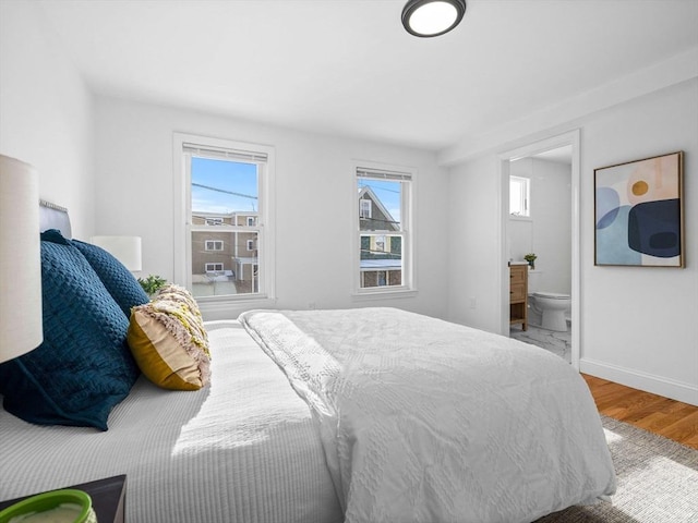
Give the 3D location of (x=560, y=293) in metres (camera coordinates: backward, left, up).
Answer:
(-5.91, -3.54, -0.54)

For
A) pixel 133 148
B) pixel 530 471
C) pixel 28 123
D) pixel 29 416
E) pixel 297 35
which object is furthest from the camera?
pixel 133 148

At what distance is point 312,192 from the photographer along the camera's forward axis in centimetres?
405

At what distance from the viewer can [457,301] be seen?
16.0 feet

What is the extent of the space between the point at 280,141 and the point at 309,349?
2.91m

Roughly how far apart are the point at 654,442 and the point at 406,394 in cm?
197

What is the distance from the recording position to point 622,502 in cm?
158

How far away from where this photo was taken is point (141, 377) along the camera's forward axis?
1.34 m

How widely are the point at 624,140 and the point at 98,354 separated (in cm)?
389

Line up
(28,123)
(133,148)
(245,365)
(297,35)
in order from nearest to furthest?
(245,365), (28,123), (297,35), (133,148)

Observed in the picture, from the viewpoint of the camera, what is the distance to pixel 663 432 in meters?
2.22

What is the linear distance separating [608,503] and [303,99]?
3.42 metres

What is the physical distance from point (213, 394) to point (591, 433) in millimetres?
1439

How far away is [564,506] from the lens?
1.25m

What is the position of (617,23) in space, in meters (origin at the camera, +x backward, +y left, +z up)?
(-2.17, -1.66, 1.47)

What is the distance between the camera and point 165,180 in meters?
3.38

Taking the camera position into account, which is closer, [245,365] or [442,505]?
[442,505]

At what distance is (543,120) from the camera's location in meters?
3.47

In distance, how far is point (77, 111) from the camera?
2.65 m

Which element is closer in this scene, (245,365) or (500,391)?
(500,391)

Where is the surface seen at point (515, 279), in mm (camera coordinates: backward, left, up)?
(-4906, -2315, -250)

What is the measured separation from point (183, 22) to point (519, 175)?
16.4 feet

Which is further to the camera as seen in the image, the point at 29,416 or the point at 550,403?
the point at 550,403
